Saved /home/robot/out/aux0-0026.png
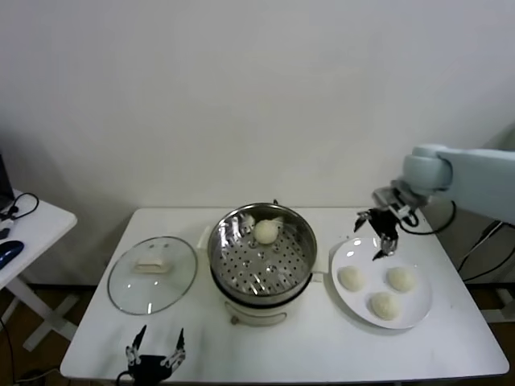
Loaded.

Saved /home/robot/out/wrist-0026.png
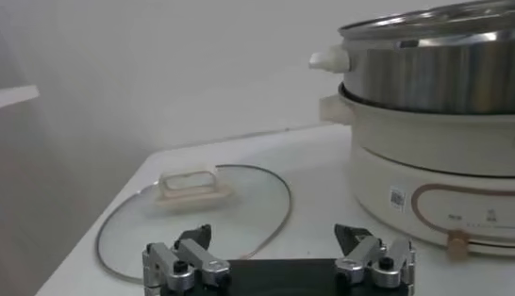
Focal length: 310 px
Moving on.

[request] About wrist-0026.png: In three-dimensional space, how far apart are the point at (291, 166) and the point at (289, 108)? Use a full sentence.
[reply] The 3D distance between the point at (291, 166) and the point at (289, 108) comes to 0.199m.
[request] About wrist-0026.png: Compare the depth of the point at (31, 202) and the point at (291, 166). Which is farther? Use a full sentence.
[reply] Ranking the point at (31, 202) and the point at (291, 166) by depth, the farther comes out as the point at (31, 202).
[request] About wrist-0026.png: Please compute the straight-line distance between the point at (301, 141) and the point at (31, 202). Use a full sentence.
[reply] The point at (31, 202) lies at a distance from the point at (301, 141) of about 0.703m.
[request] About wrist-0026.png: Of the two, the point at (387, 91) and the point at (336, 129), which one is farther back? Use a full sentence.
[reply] Comparing the point at (387, 91) with the point at (336, 129), the object at greater depth is the point at (336, 129).
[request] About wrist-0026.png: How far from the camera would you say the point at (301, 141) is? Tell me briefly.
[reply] The camera is separated from the point at (301, 141) by 0.651m.
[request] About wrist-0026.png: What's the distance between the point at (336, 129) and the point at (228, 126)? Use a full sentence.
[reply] The direct distance between the point at (336, 129) and the point at (228, 126) works out to 0.242m.
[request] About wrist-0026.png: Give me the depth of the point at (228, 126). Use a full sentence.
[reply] The z-distance from the camera to the point at (228, 126) is 0.719m.
